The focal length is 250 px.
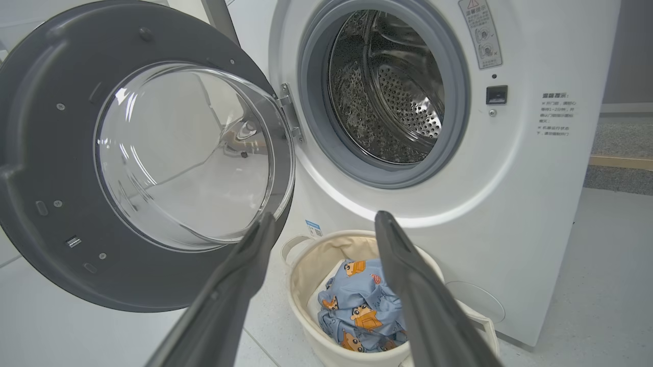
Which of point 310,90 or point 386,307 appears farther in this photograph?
point 310,90

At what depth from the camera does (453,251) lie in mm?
447

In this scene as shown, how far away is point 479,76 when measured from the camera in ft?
1.005

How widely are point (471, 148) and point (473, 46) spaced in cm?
13.5

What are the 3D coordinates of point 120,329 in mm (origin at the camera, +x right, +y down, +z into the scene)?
(-635, 458, 761)

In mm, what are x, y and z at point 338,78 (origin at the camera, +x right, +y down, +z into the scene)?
(33, -241, 575)

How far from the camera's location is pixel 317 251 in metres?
0.586

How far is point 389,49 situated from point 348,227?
48.3cm

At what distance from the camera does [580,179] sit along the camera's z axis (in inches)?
10.64

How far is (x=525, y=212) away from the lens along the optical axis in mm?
329

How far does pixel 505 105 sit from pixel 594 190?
776 millimetres

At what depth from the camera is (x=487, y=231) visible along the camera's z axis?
381mm

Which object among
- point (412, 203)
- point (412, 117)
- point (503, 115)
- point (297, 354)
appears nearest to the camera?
point (503, 115)

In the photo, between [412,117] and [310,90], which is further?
[412,117]

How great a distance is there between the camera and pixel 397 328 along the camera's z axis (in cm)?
40.8

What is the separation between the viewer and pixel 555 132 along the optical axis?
266 millimetres

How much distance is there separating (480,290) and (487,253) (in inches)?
3.78

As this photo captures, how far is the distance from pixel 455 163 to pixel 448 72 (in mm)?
137

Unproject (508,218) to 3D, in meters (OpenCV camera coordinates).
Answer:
(0.262, 0.051, 0.350)

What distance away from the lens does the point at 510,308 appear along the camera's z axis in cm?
42.4

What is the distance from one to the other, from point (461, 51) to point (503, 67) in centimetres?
5.2

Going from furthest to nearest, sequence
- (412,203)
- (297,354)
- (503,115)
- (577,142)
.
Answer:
(297,354) → (412,203) → (503,115) → (577,142)
